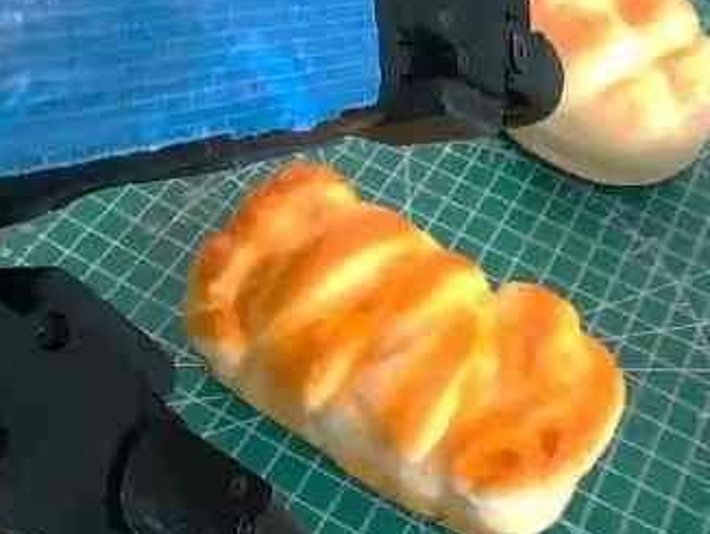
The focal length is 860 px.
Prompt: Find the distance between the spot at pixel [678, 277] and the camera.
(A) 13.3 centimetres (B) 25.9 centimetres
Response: B

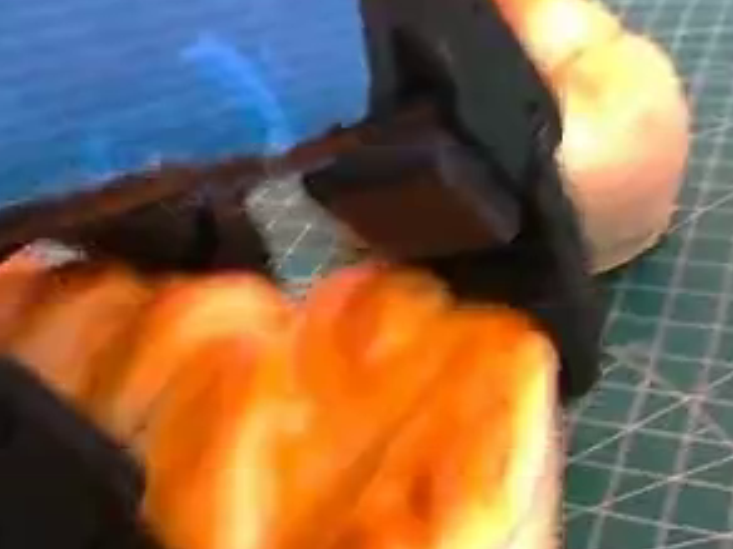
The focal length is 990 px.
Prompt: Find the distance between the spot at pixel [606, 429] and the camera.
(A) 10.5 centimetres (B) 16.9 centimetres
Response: B

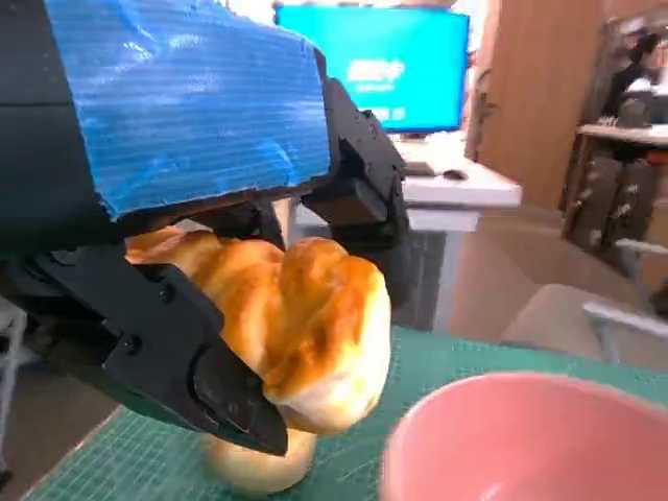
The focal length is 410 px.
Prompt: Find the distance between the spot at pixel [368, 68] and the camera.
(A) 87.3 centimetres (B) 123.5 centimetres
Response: B

